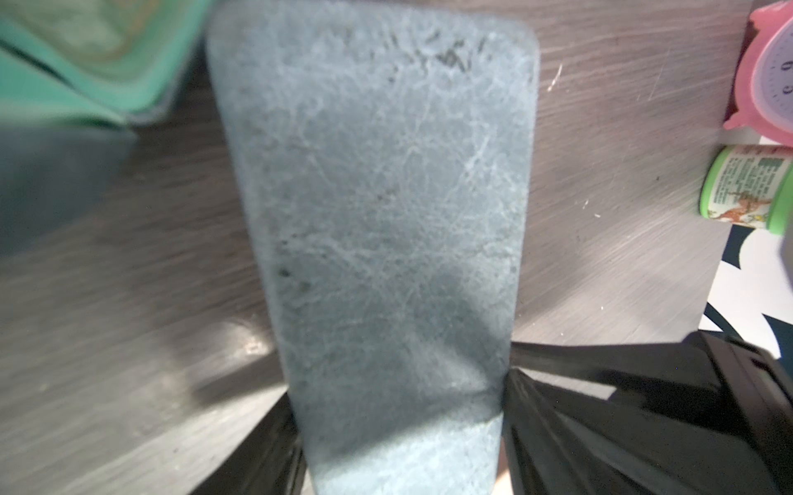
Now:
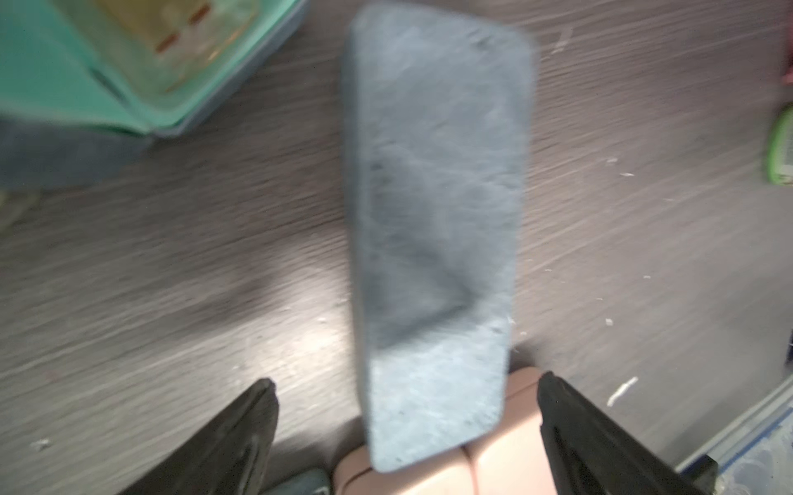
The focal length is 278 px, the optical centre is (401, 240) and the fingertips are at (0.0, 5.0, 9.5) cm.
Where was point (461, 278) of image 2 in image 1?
[437, 380]
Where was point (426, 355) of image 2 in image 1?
[393, 471]
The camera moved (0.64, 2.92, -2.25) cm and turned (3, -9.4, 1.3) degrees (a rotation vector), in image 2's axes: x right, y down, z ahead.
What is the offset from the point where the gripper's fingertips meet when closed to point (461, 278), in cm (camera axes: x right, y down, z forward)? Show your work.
Match in image 1: (437, 380)
Lens distortion: small
Without the rotation = (437, 380) rotated by (-3, 9.4, -1.3) degrees = (490, 403)
Disparity in y = 403 - 278 = 125 px
Pixels from centre = 403 - 240 = 163 px
Depth = (focal length × move down - pixels from centre × move ahead) / disparity = (278 × 2.92 - 163 × (-2.25)) / 125 = (811.76 - (-366.75)) / 125 = 1178.51 / 125 = 9.4 cm
Right of the camera = (x - centre x) × depth / focal length = (461 - 401) × 9.4 / 278 = 2.0 cm
Down from the camera = (y - centre y) × depth / focal length = (278 - 240) × 9.4 / 278 = 1.3 cm
From the fingertips = (right, down, depth) - fingertips = (2.0, 1.3, 9.4) - (0.0, 5.0, 9.5) = (2.0, -3.7, -0.1) cm
Between the fingers? no
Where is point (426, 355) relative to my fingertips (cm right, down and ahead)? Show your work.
Match in image 1: (393, 471)
Lens distortion: small
Without the rotation = (393, 471) rotated by (-3, 9.4, -1.3) degrees = (445, 499)
Disparity in y = 499 - 355 = 144 px
Pixels from centre = 499 - 240 = 259 px
Depth = (focal length × move down - pixels from centre × move ahead) / disparity = (278 × 2.92 - 259 × (-2.25)) / 144 = (811.76 - (-582.75)) / 144 = 1394.51 / 144 = 9.7 cm
Right of the camera ≈ 0.9 cm
Down from the camera ≈ 3.8 cm
From the fingertips = (right, down, depth) - fingertips = (0.9, 3.8, 9.7) - (0.0, 5.0, 9.5) = (0.9, -1.2, 0.2) cm
Between the fingers? maybe
